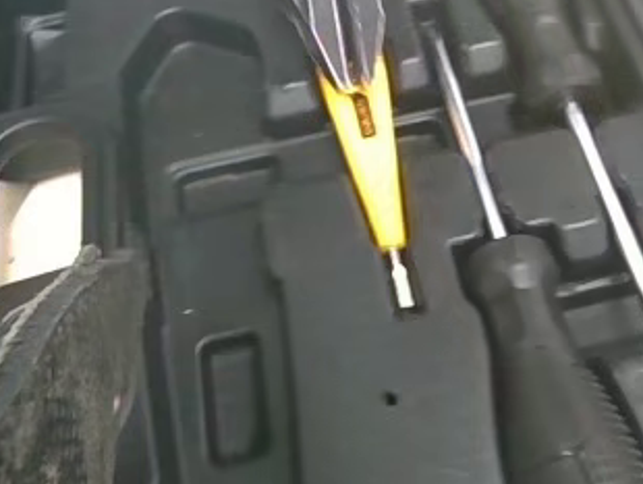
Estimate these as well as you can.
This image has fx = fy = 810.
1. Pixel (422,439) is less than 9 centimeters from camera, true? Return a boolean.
False
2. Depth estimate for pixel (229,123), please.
About 22.0 centimeters.
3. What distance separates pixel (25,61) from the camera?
About 24.5 centimeters.
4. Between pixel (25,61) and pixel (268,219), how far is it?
About 10.2 centimeters.
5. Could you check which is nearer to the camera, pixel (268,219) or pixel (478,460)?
Pixel (478,460).
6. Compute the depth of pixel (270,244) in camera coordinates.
About 19.3 centimeters.
